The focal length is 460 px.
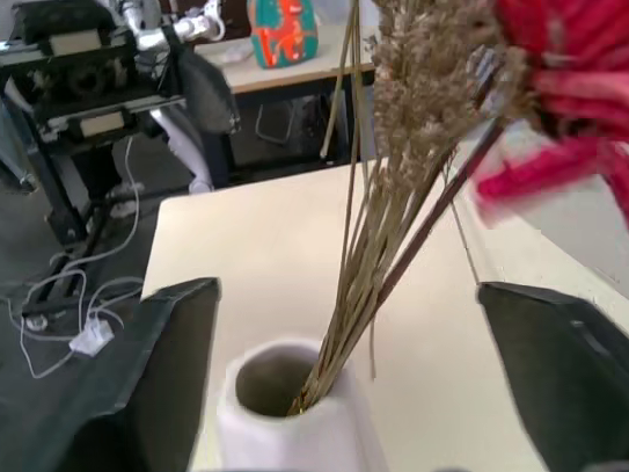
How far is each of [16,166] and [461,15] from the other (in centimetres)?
14.4

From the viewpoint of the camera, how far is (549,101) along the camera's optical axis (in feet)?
0.261

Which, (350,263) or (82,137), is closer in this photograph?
(350,263)

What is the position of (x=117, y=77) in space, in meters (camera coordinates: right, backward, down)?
(-0.095, -0.221, -0.076)

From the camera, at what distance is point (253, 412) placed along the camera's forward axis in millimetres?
134

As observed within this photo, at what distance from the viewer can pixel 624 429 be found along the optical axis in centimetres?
6.3

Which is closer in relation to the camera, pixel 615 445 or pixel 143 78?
pixel 615 445

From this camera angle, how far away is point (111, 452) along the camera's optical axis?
0.198 feet

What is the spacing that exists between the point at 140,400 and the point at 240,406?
0.070m

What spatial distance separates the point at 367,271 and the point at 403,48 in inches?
1.64

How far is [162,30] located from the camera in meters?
0.227

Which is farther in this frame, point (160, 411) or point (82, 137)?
point (82, 137)

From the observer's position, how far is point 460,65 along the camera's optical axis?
77mm

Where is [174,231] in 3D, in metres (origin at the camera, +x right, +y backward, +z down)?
(-0.172, -0.562, -0.005)

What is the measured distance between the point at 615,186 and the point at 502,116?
38 millimetres

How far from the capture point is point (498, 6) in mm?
74

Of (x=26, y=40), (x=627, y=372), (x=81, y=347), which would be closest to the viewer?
(x=627, y=372)

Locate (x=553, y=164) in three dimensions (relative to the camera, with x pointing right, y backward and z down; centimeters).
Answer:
(4.6, -8.7, -1.4)

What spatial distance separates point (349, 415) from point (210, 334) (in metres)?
0.049

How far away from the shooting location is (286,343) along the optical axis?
0.150m

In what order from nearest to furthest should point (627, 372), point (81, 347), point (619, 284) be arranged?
point (627, 372)
point (619, 284)
point (81, 347)

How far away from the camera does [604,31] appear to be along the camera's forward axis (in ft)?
0.236

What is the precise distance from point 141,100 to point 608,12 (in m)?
0.212
